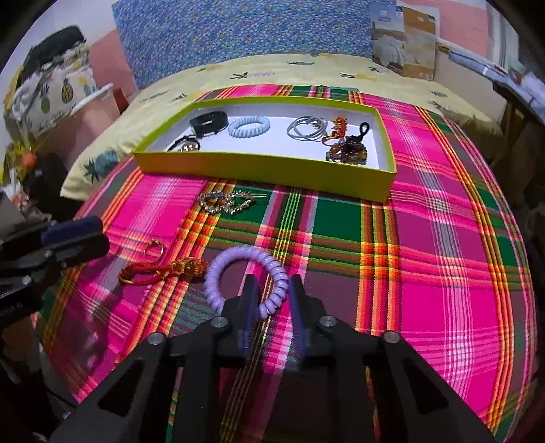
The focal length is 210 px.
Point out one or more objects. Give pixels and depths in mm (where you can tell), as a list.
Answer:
- yellow-green tray (266,170): 172 mm
- lilac spiral hair tie (273,283)
- plaid cloth (426,273): 121 mm

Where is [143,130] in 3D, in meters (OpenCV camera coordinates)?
(-0.385, -0.297, 0.494)

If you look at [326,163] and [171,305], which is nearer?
[171,305]

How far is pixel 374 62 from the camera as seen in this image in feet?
3.27

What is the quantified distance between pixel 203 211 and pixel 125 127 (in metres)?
0.69

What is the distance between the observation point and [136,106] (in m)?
0.74

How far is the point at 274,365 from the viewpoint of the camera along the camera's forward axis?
0.329 ft

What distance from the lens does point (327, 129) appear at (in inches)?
9.39

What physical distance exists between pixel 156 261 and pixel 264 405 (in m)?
0.13

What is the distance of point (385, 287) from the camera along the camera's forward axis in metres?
0.12

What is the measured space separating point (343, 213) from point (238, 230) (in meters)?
0.08

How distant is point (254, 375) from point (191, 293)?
6.9 cm

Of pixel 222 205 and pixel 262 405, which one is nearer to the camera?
pixel 262 405

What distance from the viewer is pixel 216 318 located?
0.08 metres

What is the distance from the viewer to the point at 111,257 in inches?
6.03

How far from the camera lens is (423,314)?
10.4 centimetres

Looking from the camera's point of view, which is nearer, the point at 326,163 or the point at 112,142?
the point at 326,163

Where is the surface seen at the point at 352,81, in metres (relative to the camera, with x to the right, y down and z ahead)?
(0.323, -0.584, 0.638)
